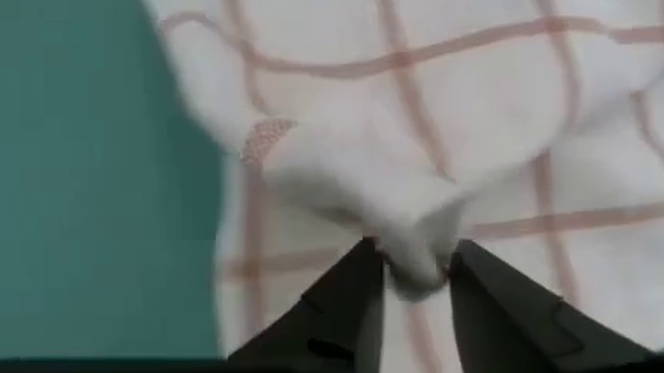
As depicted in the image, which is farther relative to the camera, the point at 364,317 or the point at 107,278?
the point at 107,278

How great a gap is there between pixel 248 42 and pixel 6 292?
0.119 m

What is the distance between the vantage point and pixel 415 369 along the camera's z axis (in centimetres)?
16.3

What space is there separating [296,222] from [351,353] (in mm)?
111

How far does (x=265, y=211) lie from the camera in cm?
17.1

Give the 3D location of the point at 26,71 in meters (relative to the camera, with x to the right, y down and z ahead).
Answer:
(-0.113, -0.043, 0.191)

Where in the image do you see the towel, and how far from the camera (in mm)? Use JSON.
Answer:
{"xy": [407, 262], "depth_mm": 110}

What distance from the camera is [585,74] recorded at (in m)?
0.178

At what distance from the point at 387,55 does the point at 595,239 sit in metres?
0.105

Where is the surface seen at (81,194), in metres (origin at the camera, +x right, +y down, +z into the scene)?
(-0.089, 0.003, 0.185)

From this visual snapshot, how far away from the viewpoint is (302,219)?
0.562 feet

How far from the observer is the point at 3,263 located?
0.583 ft

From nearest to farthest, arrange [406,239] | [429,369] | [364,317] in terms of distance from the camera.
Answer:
1. [364,317]
2. [406,239]
3. [429,369]

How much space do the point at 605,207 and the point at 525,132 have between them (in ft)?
0.144

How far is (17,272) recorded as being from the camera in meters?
0.177

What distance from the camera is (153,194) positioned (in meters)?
0.186

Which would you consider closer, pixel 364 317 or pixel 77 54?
pixel 364 317

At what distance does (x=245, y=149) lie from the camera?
152 millimetres
